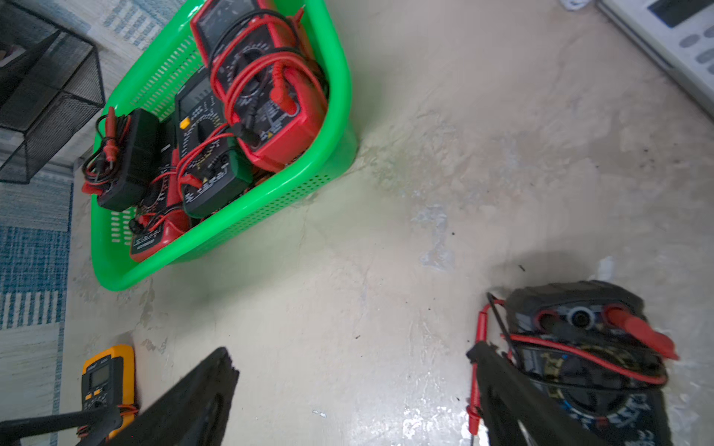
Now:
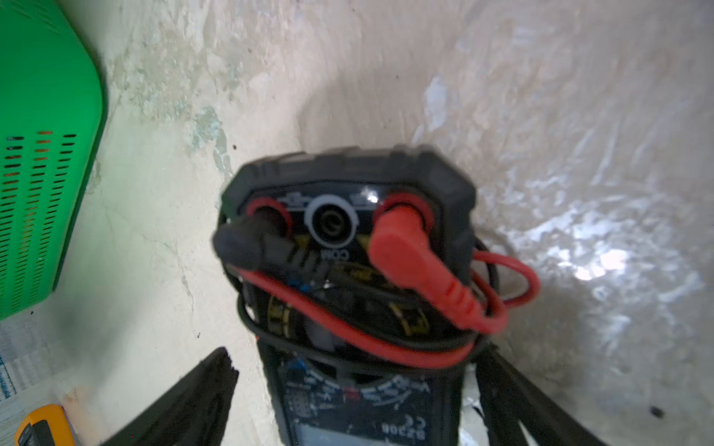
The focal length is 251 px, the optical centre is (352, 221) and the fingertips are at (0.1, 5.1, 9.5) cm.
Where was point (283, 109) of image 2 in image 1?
[500, 230]
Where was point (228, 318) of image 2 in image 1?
[396, 334]
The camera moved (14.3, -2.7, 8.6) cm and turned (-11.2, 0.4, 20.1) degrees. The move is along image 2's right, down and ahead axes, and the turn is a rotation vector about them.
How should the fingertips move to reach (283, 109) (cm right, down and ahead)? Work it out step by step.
In image 1: (500, 230)
Lens distortion: small
Corrected for the turn = (500, 230) rotated by (11.2, -0.4, -20.1) degrees = (488, 129)
Disparity in x = 488 - 283 = 205 px
Pixels from centre = 488 - 352 = 136 px
Depth = (focal length * move right - pixels from centre * move ahead) / disparity = (251 * 14.3 - 136 * 8.6) / 205 = (3589.3 - 1169.6) / 205 = 2419.7 / 205 = 11.8 cm
Right of the camera ~ -3.3 cm
Down from the camera ~ -4.9 cm
Offset = (right, down, depth) - fingertips = (-3.3, -4.9, 11.8) - (0.1, 5.1, 9.5) = (-3.4, -10.0, 2.3) cm
Would the fingertips close on that exact spot? no
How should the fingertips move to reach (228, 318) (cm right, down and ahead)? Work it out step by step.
In image 1: (396, 334)
Lens distortion: small
Corrected for the turn = (396, 334) rotated by (11.2, -0.4, -20.1) degrees = (418, 260)
Disparity in x = 418 - 228 = 190 px
Pixels from centre = 418 - 352 = 66 px
Depth = (focal length * move right - pixels from centre * move ahead) / disparity = (251 * 14.3 - 66 * 8.6) / 190 = (3589.3 - 567.6) / 190 = 3021.7 / 190 = 15.9 cm
Right of the camera ~ -7.9 cm
Down from the camera ~ 5.8 cm
Offset = (right, down, depth) - fingertips = (-7.9, 5.8, 15.9) - (0.1, 5.1, 9.5) = (-8.0, 0.7, 6.4) cm
Would the fingertips close on that exact spot? no
